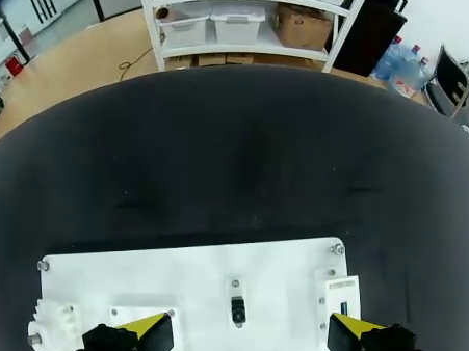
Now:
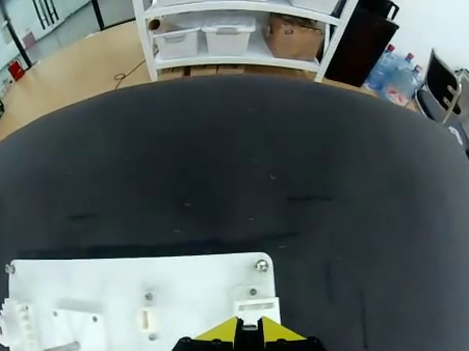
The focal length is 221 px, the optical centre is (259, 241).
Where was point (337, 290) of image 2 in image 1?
[389, 269]
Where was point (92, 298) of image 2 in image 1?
[161, 291]
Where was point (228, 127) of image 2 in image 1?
[288, 120]
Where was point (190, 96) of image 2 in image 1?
[244, 86]
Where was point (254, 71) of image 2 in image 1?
[262, 60]
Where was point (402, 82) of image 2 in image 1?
[409, 73]
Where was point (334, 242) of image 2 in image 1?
[385, 229]
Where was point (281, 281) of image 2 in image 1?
[350, 263]
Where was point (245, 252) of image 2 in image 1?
[321, 237]
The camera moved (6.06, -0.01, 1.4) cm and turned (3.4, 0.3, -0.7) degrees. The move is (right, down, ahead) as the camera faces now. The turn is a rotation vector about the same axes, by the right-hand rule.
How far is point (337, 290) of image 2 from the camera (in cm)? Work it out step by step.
Match in image 1: (389, 269)
Lens distortion: too large to triangulate
Depth ~ 17.2 cm
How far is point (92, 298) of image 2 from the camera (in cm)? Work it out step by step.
Match in image 1: (161, 291)
Lens distortion: too large to triangulate
Depth ~ 13.7 cm
